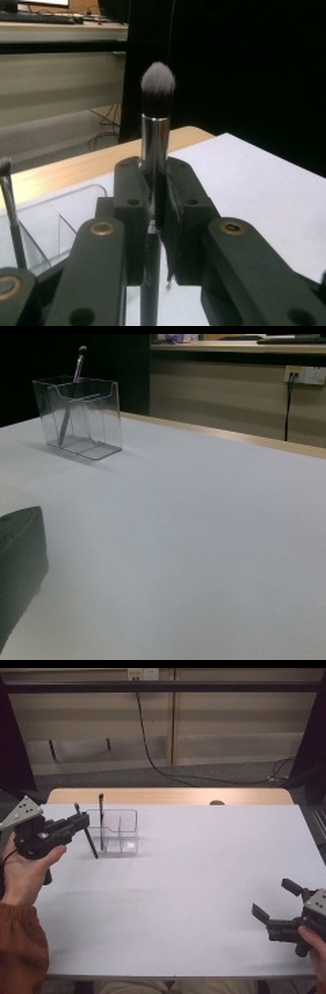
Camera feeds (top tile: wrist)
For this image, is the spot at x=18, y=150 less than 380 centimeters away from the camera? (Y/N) Y
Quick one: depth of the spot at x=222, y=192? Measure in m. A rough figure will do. About 0.51 meters from the camera.
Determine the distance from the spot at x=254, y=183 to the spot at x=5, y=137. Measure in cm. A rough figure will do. Roughly 174 centimeters.
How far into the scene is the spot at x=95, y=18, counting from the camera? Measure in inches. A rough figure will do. Its depth is about 75 inches.
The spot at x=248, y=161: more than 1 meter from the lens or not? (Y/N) N
